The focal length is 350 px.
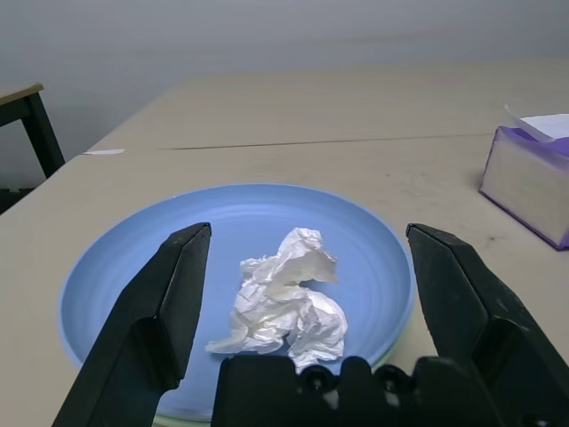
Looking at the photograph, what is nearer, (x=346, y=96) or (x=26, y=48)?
(x=346, y=96)

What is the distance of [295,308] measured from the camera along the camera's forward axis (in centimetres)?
15.0

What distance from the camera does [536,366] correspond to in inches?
2.67

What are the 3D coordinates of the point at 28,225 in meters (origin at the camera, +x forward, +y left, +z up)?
(0.315, 0.232, -0.009)

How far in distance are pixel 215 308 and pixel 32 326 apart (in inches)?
4.37

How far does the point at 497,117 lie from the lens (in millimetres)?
500

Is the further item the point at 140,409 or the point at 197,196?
the point at 197,196

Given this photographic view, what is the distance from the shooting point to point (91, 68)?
1.169 m

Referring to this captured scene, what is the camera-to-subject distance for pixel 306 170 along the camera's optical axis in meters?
0.385

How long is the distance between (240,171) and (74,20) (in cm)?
108.2

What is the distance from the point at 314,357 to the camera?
0.494 feet

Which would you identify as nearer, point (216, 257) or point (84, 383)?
point (84, 383)

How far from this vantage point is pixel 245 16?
1004mm

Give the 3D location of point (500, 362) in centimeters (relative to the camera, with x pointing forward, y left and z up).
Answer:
(7.7, -4.8, -3.3)

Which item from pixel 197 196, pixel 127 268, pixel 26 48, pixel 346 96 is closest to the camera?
pixel 127 268

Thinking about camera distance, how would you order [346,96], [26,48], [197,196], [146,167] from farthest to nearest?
[26,48]
[346,96]
[146,167]
[197,196]

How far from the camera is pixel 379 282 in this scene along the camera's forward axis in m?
0.195

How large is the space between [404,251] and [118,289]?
17.0cm

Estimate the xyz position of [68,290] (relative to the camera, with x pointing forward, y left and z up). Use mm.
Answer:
(188, 118, -41)

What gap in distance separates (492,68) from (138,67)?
1028 millimetres

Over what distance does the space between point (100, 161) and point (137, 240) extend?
26.0 centimetres

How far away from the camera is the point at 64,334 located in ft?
0.525

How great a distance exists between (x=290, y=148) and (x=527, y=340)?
1.300 ft
